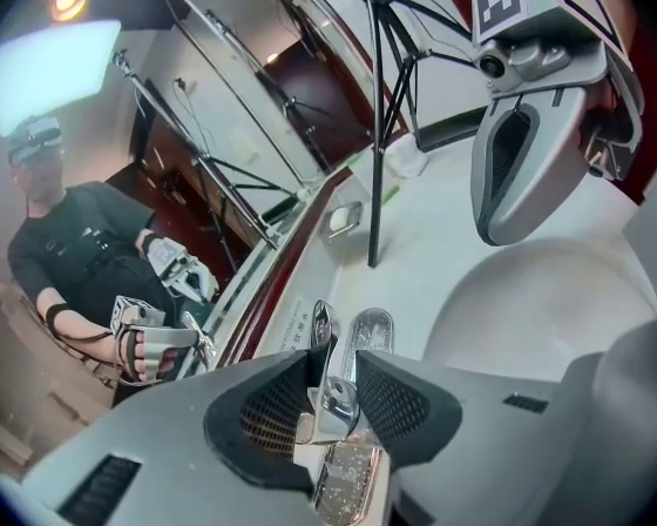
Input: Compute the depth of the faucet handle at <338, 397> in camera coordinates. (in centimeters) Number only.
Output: 11.3
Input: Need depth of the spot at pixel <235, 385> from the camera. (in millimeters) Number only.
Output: 64
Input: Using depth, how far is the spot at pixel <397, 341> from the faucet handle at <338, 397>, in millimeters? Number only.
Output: 120
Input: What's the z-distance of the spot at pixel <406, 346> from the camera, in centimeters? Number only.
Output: 19.1
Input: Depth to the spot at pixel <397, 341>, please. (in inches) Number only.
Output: 8.0
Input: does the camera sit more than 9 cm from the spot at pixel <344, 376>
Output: yes
